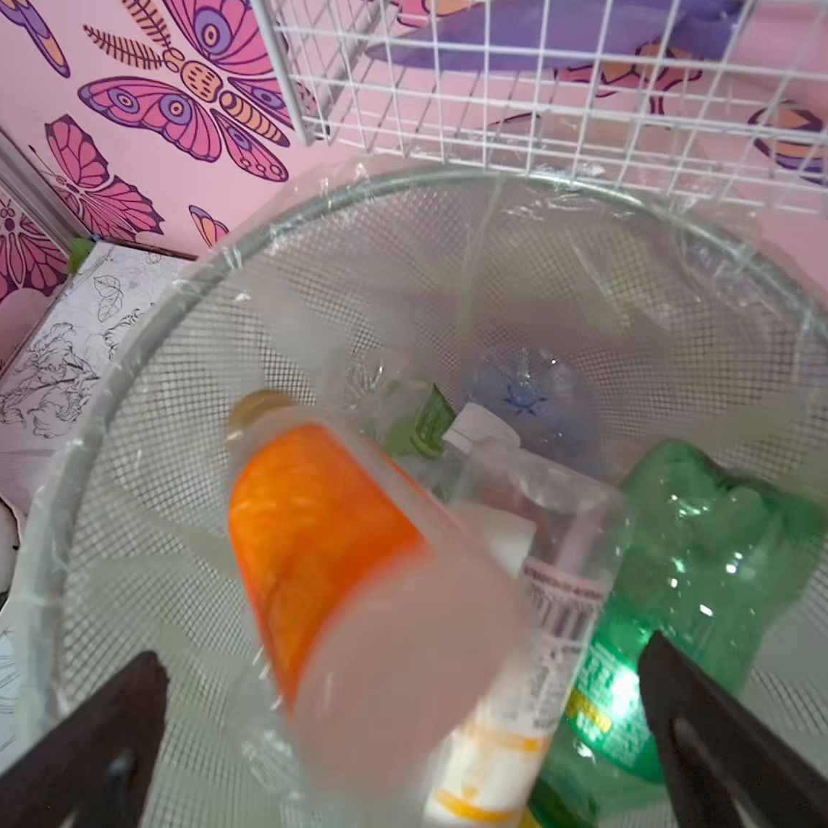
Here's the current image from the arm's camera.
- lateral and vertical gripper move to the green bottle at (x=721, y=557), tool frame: 10.2 cm to the right; 2.4 cm down
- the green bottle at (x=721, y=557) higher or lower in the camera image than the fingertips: higher
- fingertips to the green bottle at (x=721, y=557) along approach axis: 5.8 cm
